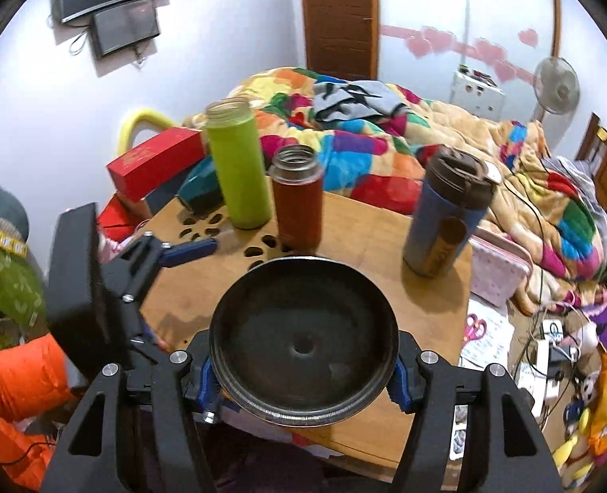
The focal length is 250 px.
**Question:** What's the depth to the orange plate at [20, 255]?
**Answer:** I don't see an orange plate.

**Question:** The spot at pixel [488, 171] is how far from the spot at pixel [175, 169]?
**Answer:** roughly 72.3 centimetres

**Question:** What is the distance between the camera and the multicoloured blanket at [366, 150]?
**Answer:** roughly 55.5 centimetres

